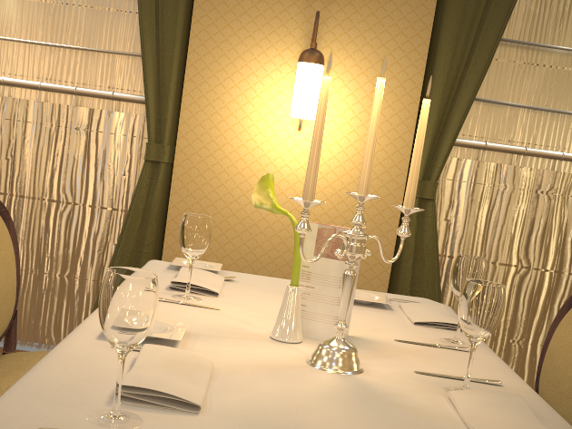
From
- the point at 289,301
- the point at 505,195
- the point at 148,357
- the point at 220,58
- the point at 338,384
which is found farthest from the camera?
the point at 505,195

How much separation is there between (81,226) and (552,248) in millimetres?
2318

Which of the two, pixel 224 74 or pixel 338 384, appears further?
pixel 224 74

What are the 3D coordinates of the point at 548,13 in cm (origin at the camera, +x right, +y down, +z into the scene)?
(123, -94, 398)

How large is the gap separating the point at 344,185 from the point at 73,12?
1.57 metres

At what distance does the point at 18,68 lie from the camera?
3958 millimetres

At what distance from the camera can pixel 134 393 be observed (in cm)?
126

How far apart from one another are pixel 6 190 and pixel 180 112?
99 cm

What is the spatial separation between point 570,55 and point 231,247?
185 cm

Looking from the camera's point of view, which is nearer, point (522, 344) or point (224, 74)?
point (224, 74)

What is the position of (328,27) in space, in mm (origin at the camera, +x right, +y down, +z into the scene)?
(187, -845, 3739)

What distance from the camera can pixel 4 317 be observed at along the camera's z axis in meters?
2.30

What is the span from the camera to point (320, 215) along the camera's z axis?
3.81 metres

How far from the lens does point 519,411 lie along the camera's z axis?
1.49 metres

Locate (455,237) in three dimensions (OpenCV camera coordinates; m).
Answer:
(0.82, 0.11, 4.01)

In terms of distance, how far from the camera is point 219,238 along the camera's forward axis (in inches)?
150

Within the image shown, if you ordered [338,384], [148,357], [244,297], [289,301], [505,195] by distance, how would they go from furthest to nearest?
[505,195] > [244,297] > [289,301] > [338,384] > [148,357]

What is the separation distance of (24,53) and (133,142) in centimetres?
70

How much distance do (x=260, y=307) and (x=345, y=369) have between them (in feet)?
1.92

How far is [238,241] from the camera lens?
3.81 meters

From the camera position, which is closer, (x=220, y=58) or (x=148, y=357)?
(x=148, y=357)

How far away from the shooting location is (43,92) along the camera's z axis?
13.0ft

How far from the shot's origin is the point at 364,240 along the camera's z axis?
1.66m
